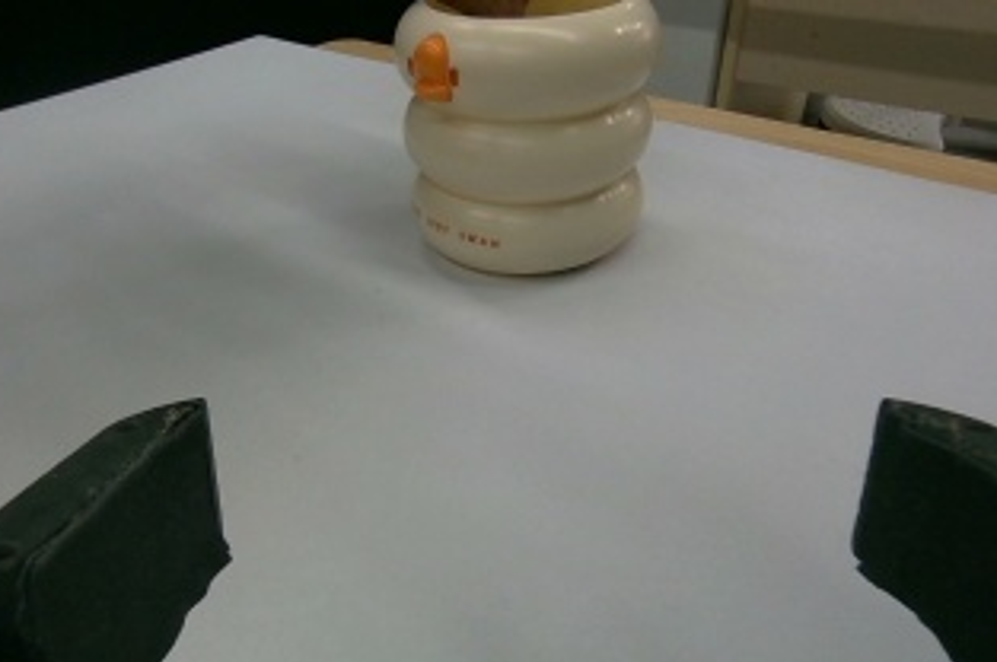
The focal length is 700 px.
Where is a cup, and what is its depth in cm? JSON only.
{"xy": [527, 119], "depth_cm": 24.8}
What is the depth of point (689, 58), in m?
1.401
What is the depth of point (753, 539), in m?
0.187
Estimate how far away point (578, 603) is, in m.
0.175
